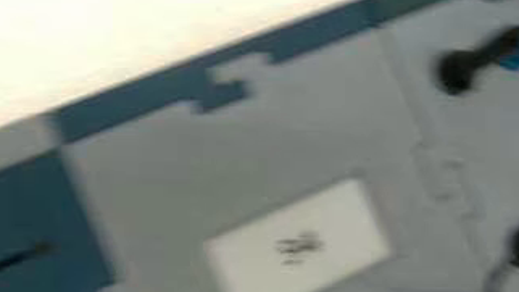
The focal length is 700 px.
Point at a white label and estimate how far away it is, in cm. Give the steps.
Pixel: (315, 242)
Edges: (219, 286), (374, 215)
Size in the image = sqrt((374 - 219)**2 + (286 - 215)**2) = 170 px
Real size ~ 5.0 cm
Depth = focal length * real size / size in the image = 700 * 5.0 / 170 = 20.6 cm
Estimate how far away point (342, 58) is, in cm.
20.2
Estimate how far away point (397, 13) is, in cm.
20.8
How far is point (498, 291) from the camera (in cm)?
20.6
